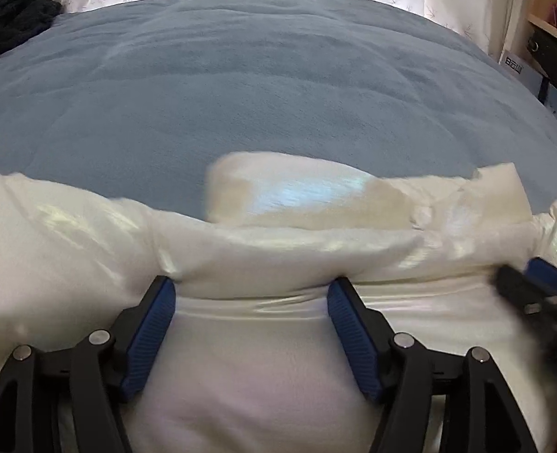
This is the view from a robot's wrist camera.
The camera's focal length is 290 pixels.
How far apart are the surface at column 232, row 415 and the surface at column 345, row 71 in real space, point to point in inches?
14.2 inches

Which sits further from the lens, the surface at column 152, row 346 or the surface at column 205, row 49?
the surface at column 205, row 49

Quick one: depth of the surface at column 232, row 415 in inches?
3.3 inches

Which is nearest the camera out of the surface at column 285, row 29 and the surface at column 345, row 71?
the surface at column 345, row 71

